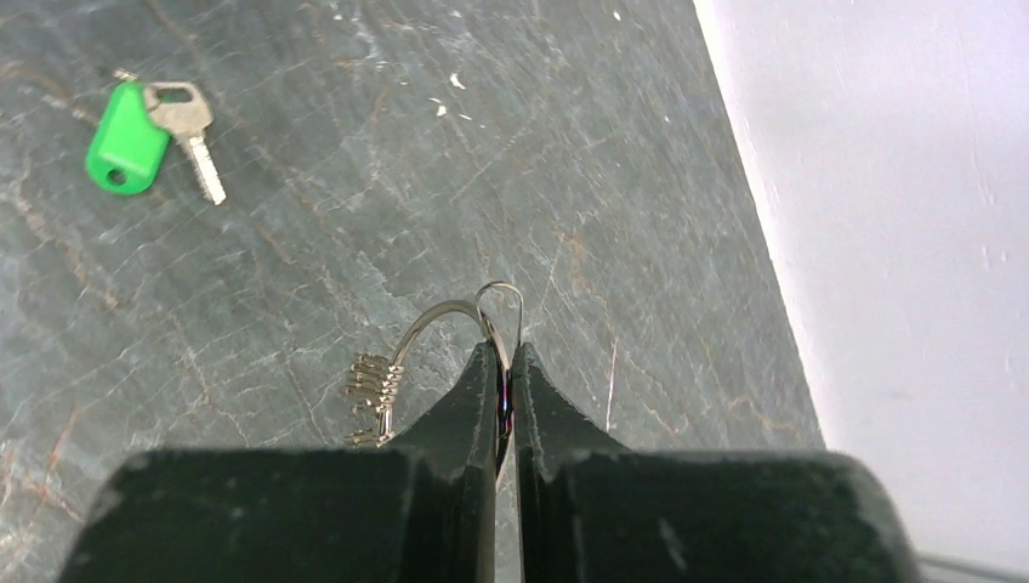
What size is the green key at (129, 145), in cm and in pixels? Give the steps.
True size ≈ 3.7 cm
Edges: (110, 191), (145, 107)
Size in pixels = √((145 - 110)² + (191 - 107)²) = 91 px
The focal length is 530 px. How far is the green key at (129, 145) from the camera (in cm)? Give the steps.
Depth = focal length · true size / size in pixels = 530 · 3.7 / 91 = 21.5 cm
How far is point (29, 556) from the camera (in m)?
0.177
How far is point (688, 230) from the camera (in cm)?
47.4
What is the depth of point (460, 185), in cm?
31.4
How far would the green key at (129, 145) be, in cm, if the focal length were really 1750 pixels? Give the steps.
Depth = focal length · true size / size in pixels = 1750 · 3.7 / 91 = 71.2 cm
